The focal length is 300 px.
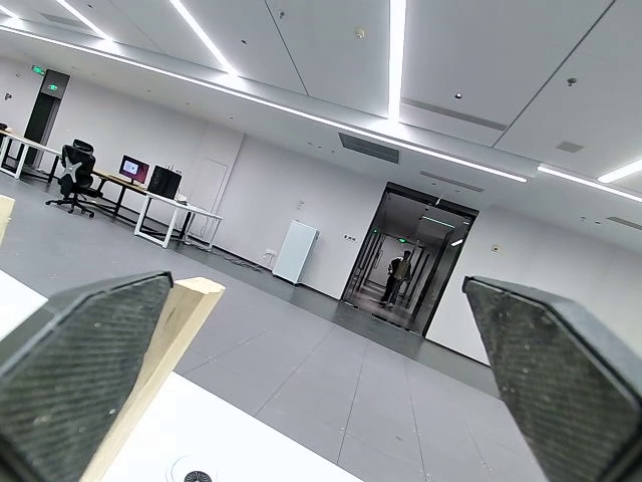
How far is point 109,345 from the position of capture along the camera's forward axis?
6.4 cm

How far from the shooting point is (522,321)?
6.7cm

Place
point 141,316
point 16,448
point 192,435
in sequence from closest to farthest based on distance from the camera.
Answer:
point 16,448, point 141,316, point 192,435

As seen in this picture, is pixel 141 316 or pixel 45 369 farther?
pixel 141 316

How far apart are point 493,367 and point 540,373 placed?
0.67 inches

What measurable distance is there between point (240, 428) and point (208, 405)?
5.9cm

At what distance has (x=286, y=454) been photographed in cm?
40.1

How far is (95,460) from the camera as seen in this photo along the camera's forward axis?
0.169 metres

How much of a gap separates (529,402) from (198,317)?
164mm

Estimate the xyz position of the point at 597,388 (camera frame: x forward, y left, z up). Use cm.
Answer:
(5.0, -4.6, -2.1)

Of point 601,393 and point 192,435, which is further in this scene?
point 192,435

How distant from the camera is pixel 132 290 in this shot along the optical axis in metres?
0.070

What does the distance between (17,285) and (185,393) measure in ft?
1.261

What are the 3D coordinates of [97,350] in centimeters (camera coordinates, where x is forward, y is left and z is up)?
(6.1, 4.4, -1.8)

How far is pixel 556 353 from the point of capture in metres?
0.058

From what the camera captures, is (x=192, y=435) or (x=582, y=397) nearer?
(x=582, y=397)

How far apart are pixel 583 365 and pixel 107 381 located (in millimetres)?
90

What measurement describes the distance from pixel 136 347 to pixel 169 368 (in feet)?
0.422

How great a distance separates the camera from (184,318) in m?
0.168

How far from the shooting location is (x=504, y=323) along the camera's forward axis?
7.3 cm

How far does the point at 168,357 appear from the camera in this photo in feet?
0.568

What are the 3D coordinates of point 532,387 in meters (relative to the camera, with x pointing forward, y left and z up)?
(0.064, -0.045, -0.027)

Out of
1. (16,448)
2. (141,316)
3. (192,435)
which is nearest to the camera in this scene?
(16,448)
